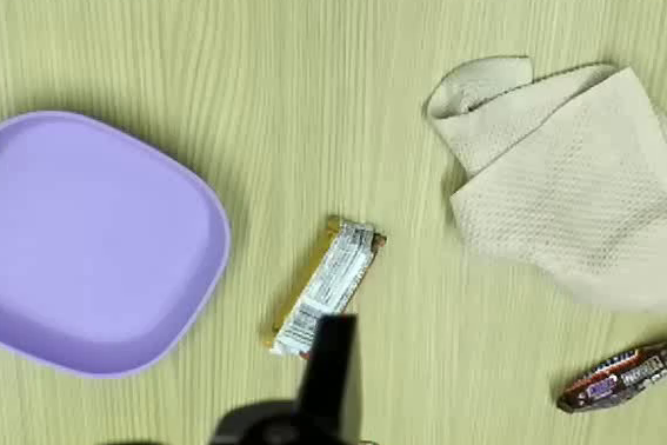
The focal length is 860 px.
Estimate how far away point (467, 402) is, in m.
0.754
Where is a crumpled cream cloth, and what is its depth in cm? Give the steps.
Position in the image: (587, 186)
Edge pixels: (570, 292), (588, 64)
Span in the image = sqrt((588 - 570)^2 + (292 - 64)^2) = 229 px
Physical span ≈ 17.6 cm
Depth = focal length * physical span / span in the image = 860 * 17.6 / 229 = 66.1 cm
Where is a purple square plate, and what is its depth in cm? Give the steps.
Position in the image: (80, 245)
Edge pixels: (20, 354), (135, 138)
Span in the image = sqrt((135 - 20)^2 + (354 - 138)^2) = 245 px
Physical span ≈ 18.1 cm
Depth = focal length * physical span / span in the image = 860 * 18.1 / 245 = 63.5 cm
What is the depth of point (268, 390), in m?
0.709
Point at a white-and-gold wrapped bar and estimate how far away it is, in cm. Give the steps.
Position in the image: (328, 287)
Edge pixels: (295, 356), (360, 223)
Span in the image = sqrt((360 - 295)^2 + (356 - 223)^2) = 148 px
Physical span ≈ 11.8 cm
Depth = focal length * physical span / span in the image = 860 * 11.8 / 148 = 68.6 cm
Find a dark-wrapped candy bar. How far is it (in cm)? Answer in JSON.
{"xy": [622, 374], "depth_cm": 75.9}
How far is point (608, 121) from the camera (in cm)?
66.4
